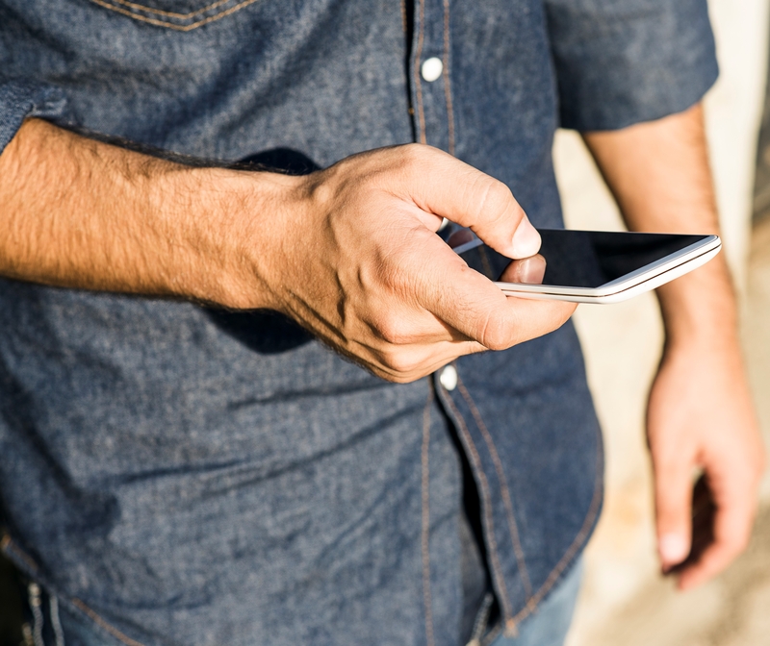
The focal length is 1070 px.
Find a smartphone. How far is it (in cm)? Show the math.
Position in the image: (592, 263)
Edges: (471, 267), (717, 252)
Size in the image = sqrt((717 - 471)^2 + (267 - 252)^2) = 246 px
Actual size: about 10.7 cm
Depth = focal length * actual size / size in the image = 1070 * 10.7 / 246 = 46.5 cm
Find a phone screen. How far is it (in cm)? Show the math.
Position in the image: (585, 256)
Edges: (470, 265), (706, 236)
Size in the image = sqrt((706 - 470)^2 + (265 - 236)^2) = 238 px
Actual size: about 10.7 cm
Depth = focal length * actual size / size in the image = 1070 * 10.7 / 238 = 48.1 cm
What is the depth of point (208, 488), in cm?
56.7
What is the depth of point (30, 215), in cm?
50.5
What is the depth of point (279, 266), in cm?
48.1
